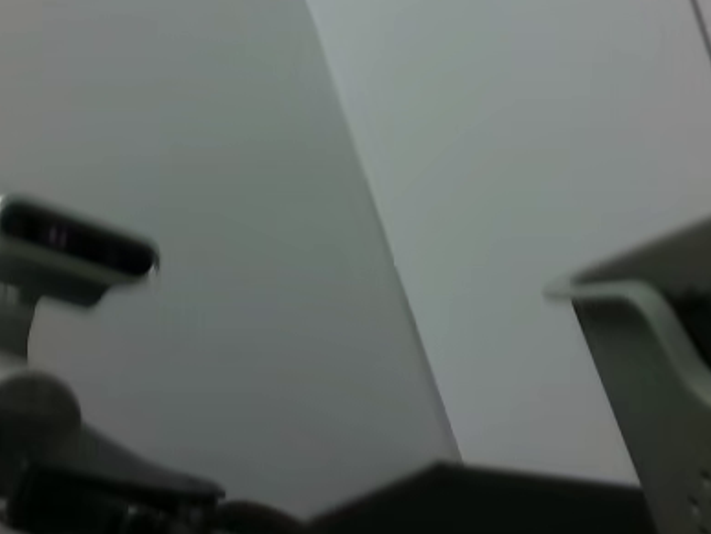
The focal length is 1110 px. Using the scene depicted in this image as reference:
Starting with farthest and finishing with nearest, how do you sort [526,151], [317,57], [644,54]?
[317,57] → [526,151] → [644,54]

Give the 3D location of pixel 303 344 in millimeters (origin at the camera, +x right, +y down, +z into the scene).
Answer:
(-45, 67, 957)

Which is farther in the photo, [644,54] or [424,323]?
[424,323]

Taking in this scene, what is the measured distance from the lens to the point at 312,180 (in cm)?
97.6

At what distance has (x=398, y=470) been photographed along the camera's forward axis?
99.3 centimetres

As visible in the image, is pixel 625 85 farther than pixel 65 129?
No

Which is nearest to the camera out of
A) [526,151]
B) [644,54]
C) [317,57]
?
[644,54]

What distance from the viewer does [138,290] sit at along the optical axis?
881 mm

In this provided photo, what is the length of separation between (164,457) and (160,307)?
0.12 m

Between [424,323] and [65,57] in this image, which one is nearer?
[65,57]

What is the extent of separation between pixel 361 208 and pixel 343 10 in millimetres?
175

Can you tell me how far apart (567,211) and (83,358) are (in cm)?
38.3

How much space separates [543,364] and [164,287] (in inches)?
12.13

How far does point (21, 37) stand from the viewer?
0.85 meters

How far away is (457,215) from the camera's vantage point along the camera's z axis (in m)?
0.91

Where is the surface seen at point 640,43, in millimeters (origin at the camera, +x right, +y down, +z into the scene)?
(179, -141, 711)

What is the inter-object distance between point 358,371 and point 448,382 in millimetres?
82

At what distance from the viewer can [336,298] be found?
0.98 meters

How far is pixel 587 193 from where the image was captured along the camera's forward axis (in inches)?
31.06

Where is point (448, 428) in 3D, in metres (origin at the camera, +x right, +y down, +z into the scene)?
(0.084, 0.147, 1.022)

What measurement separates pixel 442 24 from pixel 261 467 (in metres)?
0.39

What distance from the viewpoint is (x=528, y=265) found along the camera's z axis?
2.825 feet

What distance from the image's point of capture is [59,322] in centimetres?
84.7
